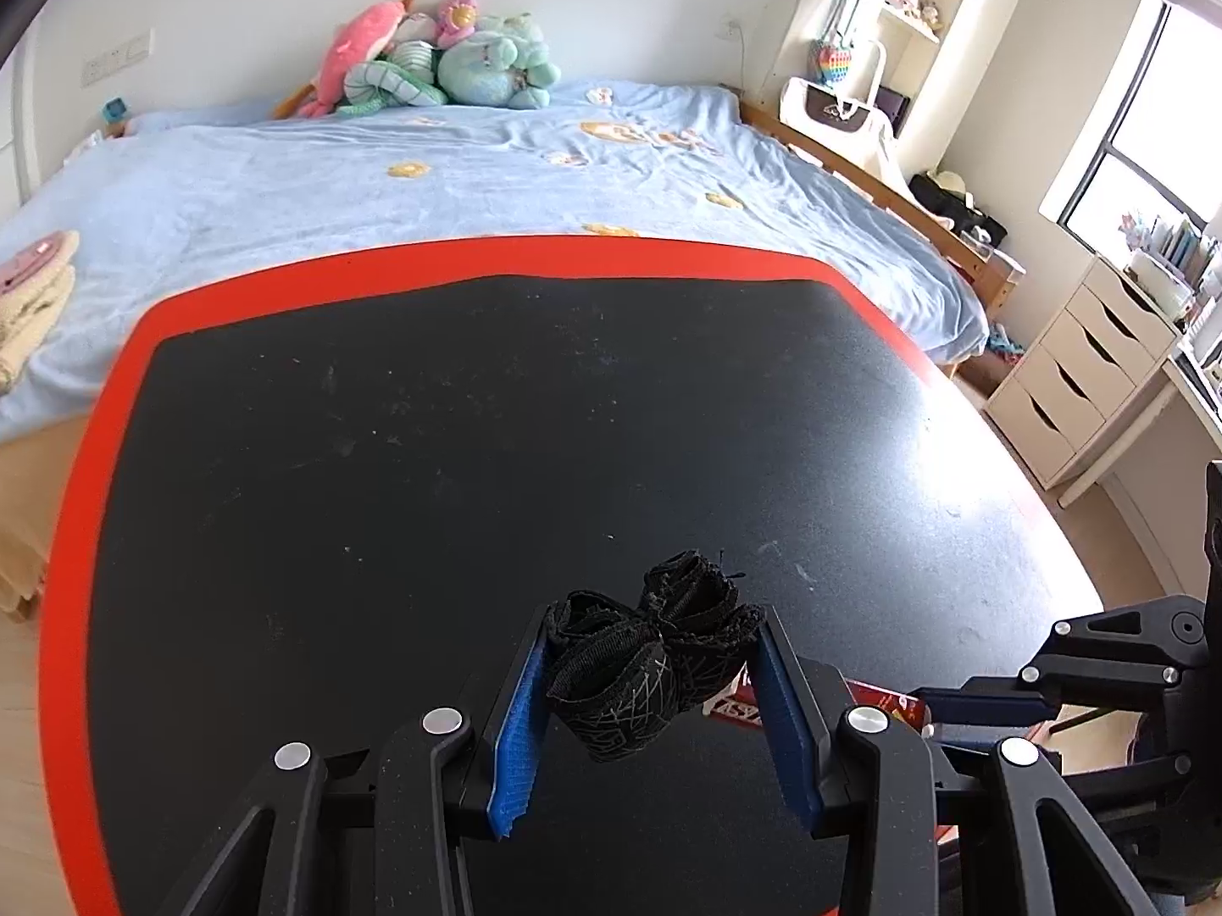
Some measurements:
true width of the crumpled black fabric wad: 3 cm
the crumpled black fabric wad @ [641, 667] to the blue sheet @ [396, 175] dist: 81 cm
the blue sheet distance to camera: 60 cm
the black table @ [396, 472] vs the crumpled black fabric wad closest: The crumpled black fabric wad
